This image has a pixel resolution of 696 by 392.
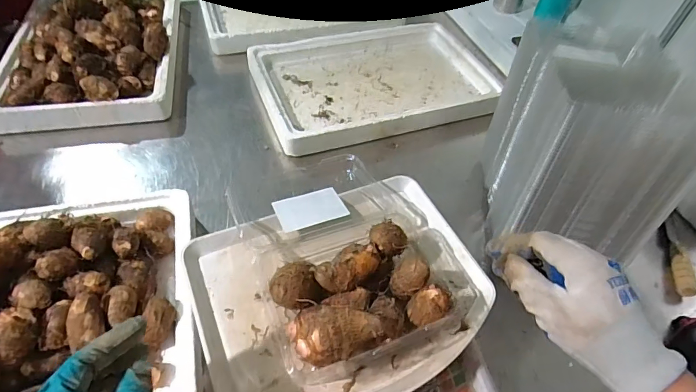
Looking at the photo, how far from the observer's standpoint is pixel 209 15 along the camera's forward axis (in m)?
0.958

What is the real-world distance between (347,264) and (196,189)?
38.2 cm

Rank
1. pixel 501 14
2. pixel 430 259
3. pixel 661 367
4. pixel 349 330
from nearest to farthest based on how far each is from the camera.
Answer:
pixel 661 367 < pixel 349 330 < pixel 430 259 < pixel 501 14

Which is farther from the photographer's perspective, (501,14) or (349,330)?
(501,14)

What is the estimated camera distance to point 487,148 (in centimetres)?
71.2

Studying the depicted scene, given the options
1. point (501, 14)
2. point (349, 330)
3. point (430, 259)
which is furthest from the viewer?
point (501, 14)

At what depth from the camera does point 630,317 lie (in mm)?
284

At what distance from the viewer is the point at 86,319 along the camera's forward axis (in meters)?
0.430

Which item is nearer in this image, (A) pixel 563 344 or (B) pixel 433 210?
(A) pixel 563 344

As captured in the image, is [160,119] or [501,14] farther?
[501,14]

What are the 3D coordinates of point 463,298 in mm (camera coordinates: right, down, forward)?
(127, 112, 455)

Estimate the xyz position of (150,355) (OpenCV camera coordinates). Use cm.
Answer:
(-22.5, 18.2, 47.3)

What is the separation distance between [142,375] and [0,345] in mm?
236

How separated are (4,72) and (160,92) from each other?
0.997 feet

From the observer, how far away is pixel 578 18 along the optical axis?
42.94 inches

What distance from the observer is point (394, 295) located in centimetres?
40.9

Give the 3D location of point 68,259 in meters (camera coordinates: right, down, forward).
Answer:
(-0.315, 0.072, 0.468)

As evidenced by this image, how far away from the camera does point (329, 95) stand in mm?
834

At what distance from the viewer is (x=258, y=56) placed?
862 millimetres

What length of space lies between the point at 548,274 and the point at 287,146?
498mm

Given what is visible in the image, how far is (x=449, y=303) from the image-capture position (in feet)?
1.258

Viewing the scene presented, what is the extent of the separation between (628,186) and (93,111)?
2.661 feet

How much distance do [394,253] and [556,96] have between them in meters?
0.251
